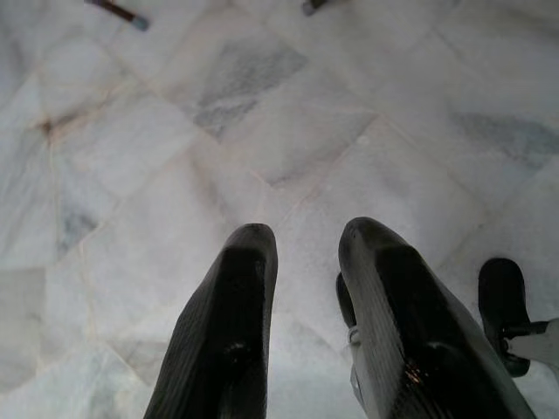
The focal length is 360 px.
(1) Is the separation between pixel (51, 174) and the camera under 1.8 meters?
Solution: yes
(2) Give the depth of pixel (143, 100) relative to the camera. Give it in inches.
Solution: 31
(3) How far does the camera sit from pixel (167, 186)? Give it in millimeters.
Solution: 749
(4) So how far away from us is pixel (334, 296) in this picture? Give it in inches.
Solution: 26
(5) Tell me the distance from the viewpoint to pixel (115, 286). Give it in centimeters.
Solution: 74
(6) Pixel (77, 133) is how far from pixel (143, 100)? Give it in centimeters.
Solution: 18
